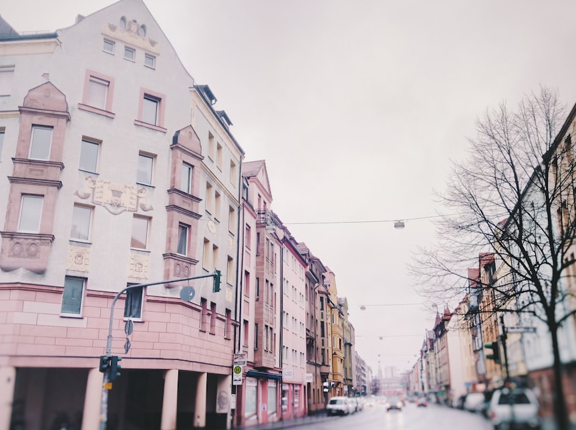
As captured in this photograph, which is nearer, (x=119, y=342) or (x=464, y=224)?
(x=464, y=224)

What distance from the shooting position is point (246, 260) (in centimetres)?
4302

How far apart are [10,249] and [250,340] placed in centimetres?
2181

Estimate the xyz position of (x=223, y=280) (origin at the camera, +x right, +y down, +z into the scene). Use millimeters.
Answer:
(-4273, 4363, 35640)

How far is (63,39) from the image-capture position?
1059 inches

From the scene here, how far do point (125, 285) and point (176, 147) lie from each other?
26.4 ft

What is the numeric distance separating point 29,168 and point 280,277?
3150 cm

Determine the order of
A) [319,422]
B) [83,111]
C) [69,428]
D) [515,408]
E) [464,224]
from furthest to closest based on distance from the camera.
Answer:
[319,422] → [83,111] → [69,428] → [464,224] → [515,408]

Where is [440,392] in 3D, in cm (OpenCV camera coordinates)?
(444, 519, 1530)

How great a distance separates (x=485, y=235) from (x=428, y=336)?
6.44m

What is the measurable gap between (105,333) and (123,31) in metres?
15.9

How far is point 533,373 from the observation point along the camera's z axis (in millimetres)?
10902

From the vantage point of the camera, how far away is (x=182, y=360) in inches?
1094

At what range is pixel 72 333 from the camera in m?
24.8

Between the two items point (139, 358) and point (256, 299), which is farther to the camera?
point (256, 299)

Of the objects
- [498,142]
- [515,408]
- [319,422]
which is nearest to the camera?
[515,408]

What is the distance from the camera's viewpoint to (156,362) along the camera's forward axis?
26714 mm

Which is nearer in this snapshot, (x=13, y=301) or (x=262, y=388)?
(x=13, y=301)

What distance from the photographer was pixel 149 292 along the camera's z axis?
27.6m

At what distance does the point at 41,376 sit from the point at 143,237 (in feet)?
26.8

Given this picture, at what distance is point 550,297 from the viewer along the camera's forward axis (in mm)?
12590

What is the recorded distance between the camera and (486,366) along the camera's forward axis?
12297 millimetres

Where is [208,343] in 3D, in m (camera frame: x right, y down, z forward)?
(-4.70, 7.64, 31.85)
